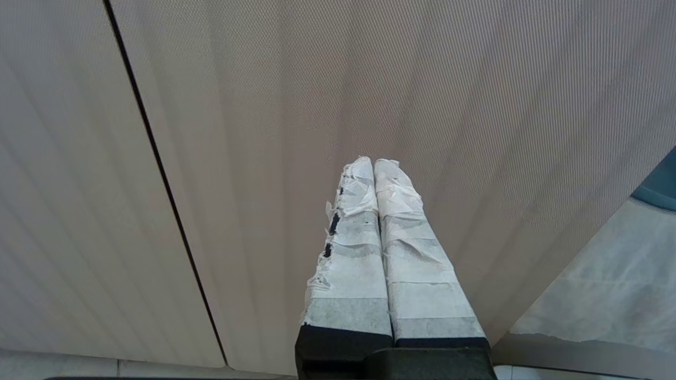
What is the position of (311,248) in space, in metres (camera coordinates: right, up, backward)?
(-0.027, -0.062, -0.379)

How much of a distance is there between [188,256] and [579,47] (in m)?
0.399

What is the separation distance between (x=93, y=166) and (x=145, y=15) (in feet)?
0.518

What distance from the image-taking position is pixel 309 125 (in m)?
0.280

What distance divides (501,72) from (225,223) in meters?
0.274

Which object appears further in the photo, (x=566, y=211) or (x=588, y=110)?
(x=566, y=211)

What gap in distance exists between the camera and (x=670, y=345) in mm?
483

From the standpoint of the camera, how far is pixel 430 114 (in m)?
0.269

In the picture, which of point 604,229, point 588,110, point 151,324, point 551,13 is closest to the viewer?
point 551,13

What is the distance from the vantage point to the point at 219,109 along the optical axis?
275 mm

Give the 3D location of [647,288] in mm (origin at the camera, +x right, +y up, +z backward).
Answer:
(371, -119, -424)

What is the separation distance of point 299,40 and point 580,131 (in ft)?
0.720

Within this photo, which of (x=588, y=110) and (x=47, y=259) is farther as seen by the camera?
(x=47, y=259)

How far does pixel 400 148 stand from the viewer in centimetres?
29.1

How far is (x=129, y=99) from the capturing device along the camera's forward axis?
0.900 ft

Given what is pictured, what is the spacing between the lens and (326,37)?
0.775ft

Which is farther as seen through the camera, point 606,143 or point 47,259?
point 47,259

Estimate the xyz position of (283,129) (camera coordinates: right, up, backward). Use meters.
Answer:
(-0.042, 0.047, -0.284)

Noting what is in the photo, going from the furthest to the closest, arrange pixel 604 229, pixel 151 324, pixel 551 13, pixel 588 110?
pixel 151 324 → pixel 604 229 → pixel 588 110 → pixel 551 13

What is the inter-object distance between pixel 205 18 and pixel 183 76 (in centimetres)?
4.7

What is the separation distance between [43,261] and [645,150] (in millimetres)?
618

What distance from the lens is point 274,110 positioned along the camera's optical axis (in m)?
0.273

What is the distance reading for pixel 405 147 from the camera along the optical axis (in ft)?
0.952
